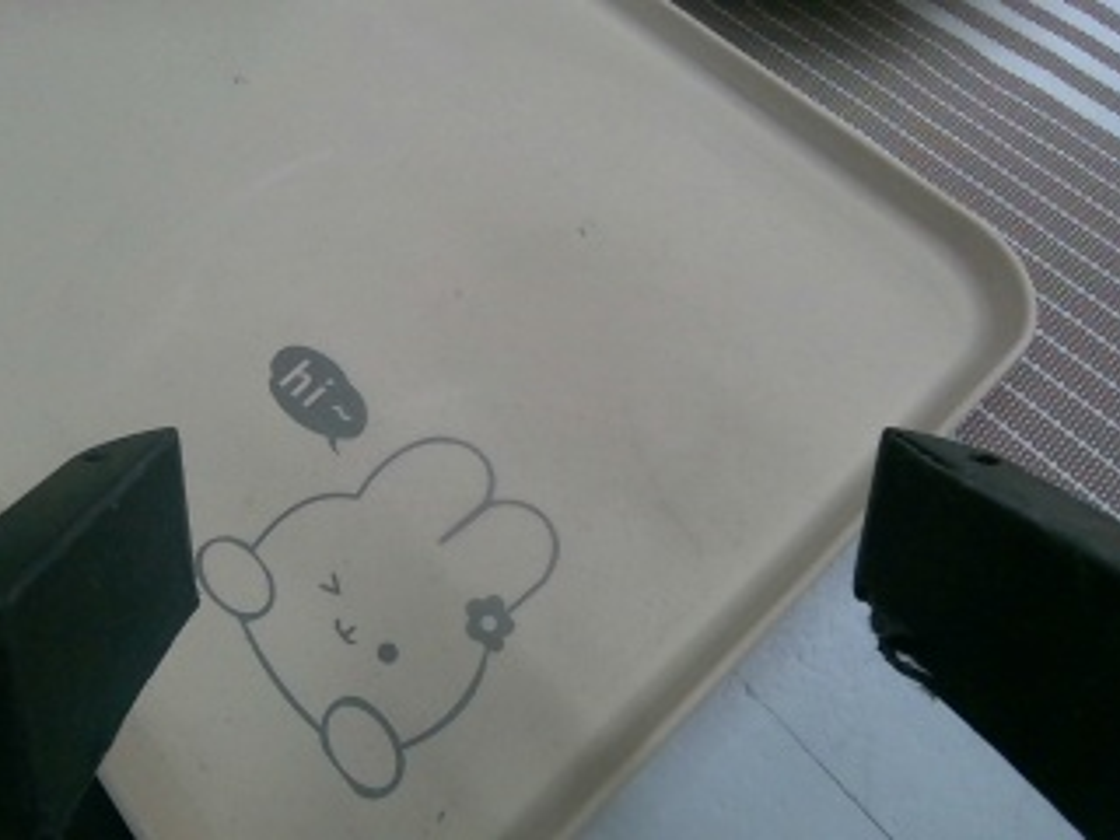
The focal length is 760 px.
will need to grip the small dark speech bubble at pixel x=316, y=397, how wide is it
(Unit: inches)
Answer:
0.7in.
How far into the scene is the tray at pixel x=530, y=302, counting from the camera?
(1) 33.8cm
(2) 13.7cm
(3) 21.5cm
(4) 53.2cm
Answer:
(3) 21.5cm
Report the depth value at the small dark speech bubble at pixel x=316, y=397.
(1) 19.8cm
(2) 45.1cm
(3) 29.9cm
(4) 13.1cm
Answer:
(1) 19.8cm
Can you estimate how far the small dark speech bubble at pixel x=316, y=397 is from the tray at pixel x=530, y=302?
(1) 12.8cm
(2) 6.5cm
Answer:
(2) 6.5cm
